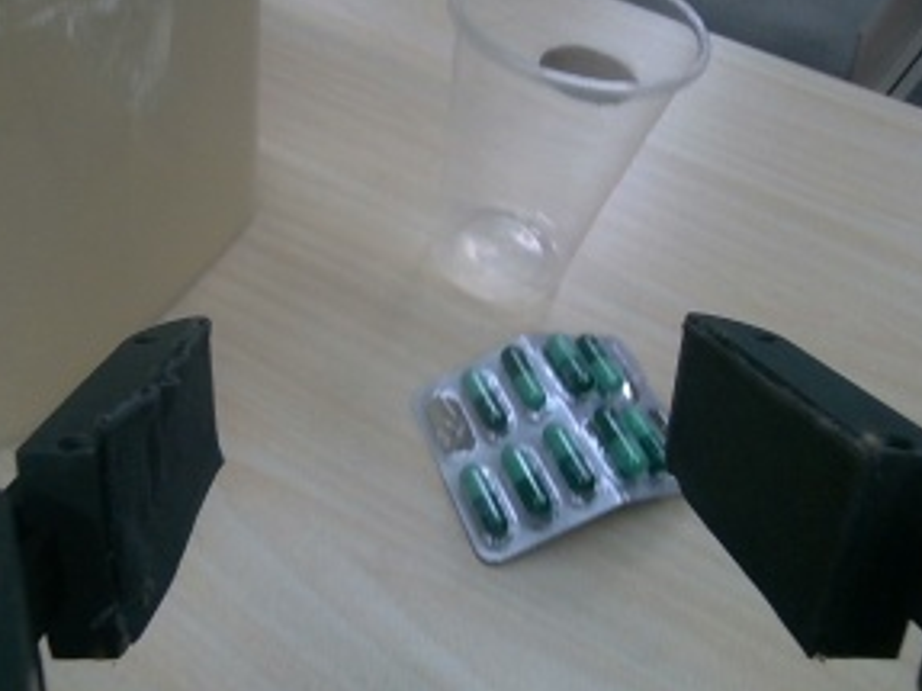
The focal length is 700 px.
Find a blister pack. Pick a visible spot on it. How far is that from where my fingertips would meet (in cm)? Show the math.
Where the fingertips would meet: at (433, 349), depth ~ 11.2 cm
Blister pack: at (541, 419), depth ~ 19.9 cm
Ahead = object depth - fingertip depth = 19.9 - 11.2 = 8.7 cm
Right of the fingertips ~ 3.8 cm
Down from the fingertips ~ 2.5 cm
Straight-line distance = sqrt(ahead**2 + right**2 + down**2) = sqrt(8.7**2 + 3.8**2 + 2.5**2) = 9.8 cm
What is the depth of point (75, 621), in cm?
7.0
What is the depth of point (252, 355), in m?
0.221
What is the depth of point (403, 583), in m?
0.183
